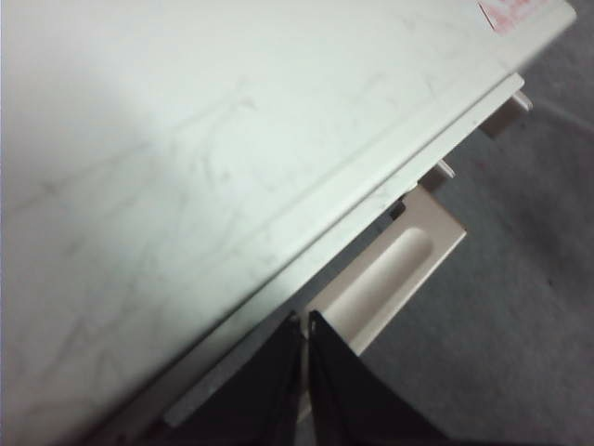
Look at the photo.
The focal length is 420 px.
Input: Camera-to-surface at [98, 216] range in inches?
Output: Roughly 4.5 inches
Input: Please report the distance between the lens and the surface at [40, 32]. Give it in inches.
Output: Roughly 5.2 inches
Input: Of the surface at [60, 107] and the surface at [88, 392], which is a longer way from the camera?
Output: The surface at [60, 107]
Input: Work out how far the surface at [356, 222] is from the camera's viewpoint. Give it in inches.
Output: Roughly 5.4 inches
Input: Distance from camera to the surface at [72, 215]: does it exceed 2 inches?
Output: Yes
